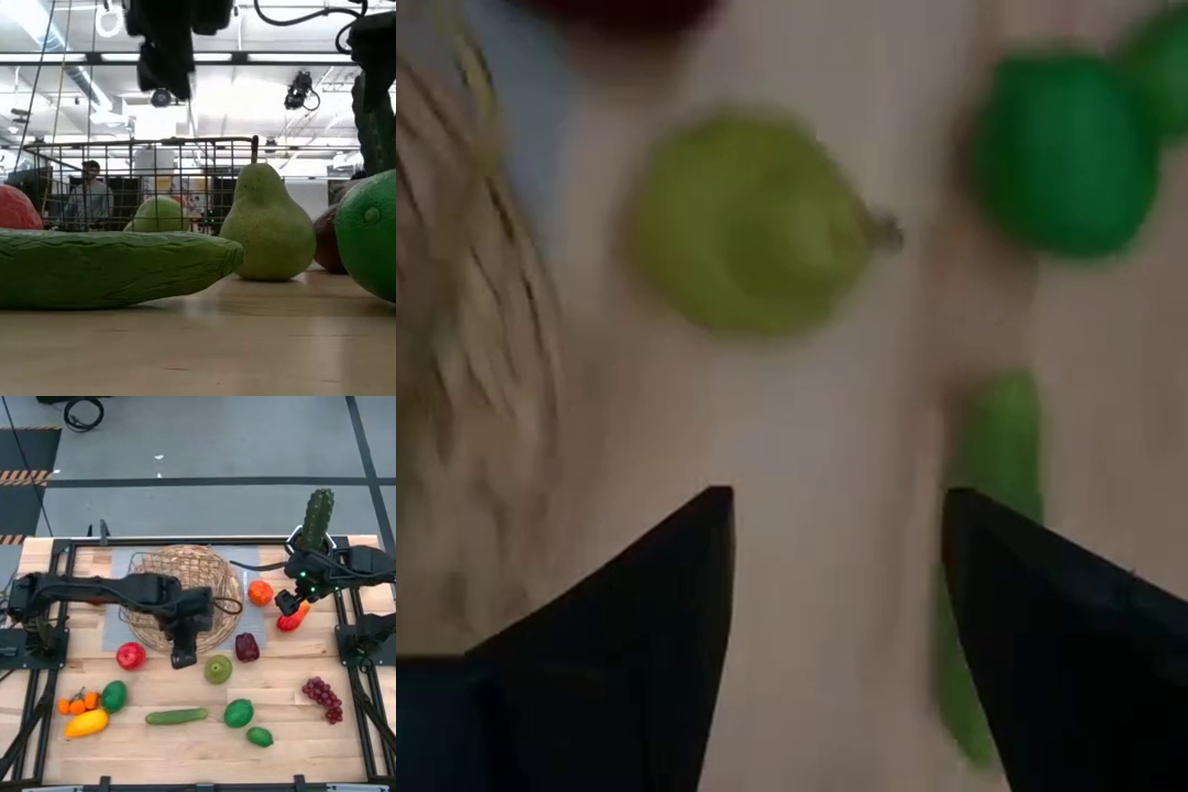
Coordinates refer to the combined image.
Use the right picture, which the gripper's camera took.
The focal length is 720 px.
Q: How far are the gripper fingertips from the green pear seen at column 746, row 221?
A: Close to 0.122 m.
